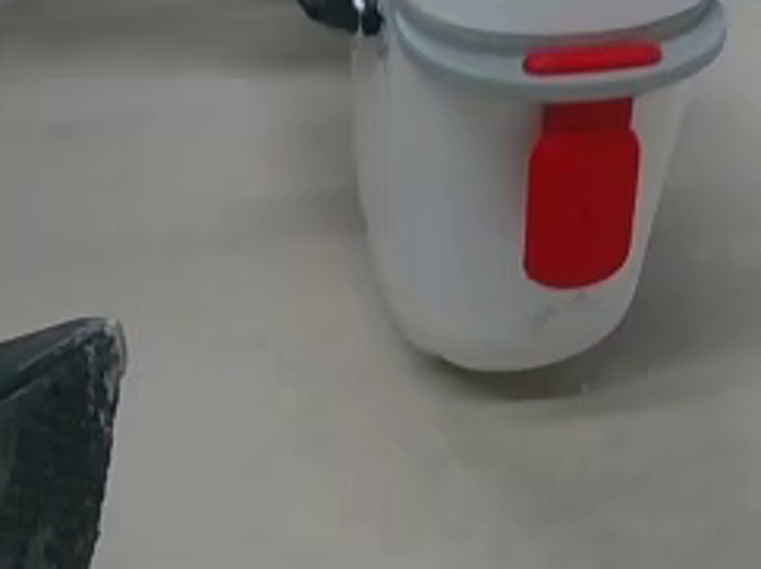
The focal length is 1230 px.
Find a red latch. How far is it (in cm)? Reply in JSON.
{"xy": [589, 187], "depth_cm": 15.9}
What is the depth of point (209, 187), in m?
0.245
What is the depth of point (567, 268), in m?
0.165
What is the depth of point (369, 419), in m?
0.194
